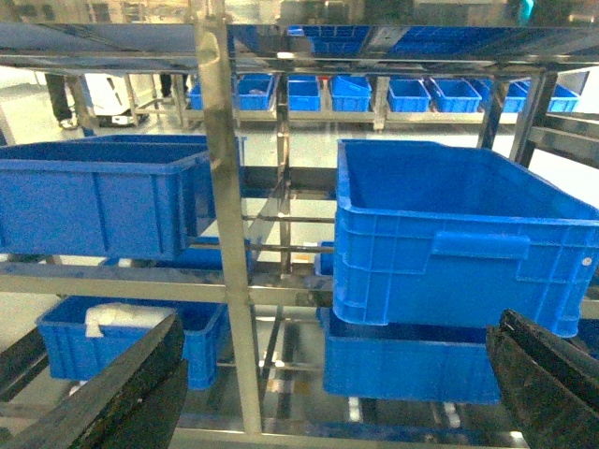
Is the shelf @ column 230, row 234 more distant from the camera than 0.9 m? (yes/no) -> no
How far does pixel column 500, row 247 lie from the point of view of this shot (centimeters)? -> 42.0 cm or so.
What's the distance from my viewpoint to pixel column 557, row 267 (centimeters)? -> Depth: 44.2 cm.
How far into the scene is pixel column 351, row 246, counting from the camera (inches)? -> Roughly 17.8 in from the viewpoint.
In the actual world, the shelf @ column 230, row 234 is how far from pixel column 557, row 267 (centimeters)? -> Best guess: 42.5 cm.
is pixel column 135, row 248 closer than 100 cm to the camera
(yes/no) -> yes
